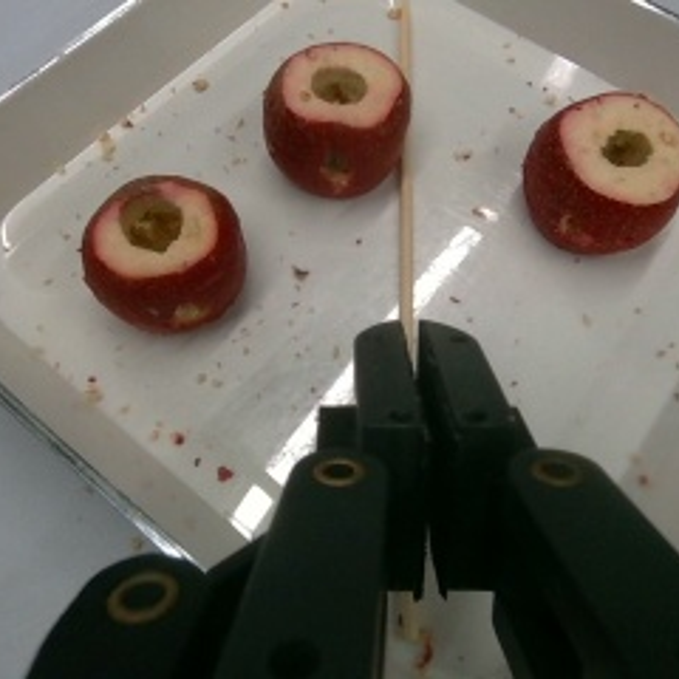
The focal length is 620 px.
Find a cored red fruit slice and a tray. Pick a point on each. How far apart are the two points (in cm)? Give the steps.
Cored red fruit slice: pixel (162, 241), depth ≈ 11.2 cm
Tray: pixel (652, 343), depth ≈ 12.1 cm
Difference across the image ≈ 9.6 cm
Depth difference = 12.1 − 11.2 = 0.9 cm
Straight-line distance = √(difference across the image² + depth difference²) = √(9.6² + 0.9²) = 9.6 cm
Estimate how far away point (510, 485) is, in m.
0.067
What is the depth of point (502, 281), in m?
0.125
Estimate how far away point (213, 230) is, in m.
0.107
